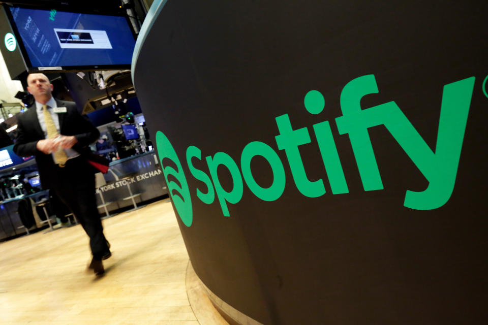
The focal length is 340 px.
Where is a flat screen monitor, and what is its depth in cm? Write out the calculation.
Location: (72, 39)
Edge pixels: (14, 32), (133, 47)
Apparent size = √((133 - 14)² + (47 - 32)²) = 120 px
Real size ≈ 118.0 cm
Distance = focal length × real size / apparent size = 340 × 118.0 / 120 = 334.3 cm
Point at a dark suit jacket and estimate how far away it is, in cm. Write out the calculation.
Location: (37, 134)
Edge pixels: (16, 153), (90, 122)
Apparent size = √((90 - 16)² + (153 - 122)²) = 80 px
Real size ≈ 67.1 cm
Distance = focal length × real size / apparent size = 340 × 67.1 / 80 = 285.2 cm
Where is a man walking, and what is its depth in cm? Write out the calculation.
Location: (64, 158)
Edge pixels: (30, 74), (103, 271)
Apparent size = √((103 - 30)² + (271 - 74)²) = 210 px
Real size ≈ 174.1 cm
Distance = focal length × real size / apparent size = 340 × 174.1 / 210 = 281.9 cm
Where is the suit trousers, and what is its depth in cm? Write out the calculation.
Location: (82, 200)
Edge pixels: (67, 160), (101, 259)
Apparent size = √((101 - 67)² + (259 - 160)²) = 105 px
Real size ≈ 86.8 cm
Distance = focal length × real size / apparent size = 340 × 86.8 / 105 = 281.1 cm
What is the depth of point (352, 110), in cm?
101.2
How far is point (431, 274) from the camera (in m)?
0.99
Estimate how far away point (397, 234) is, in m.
1.01
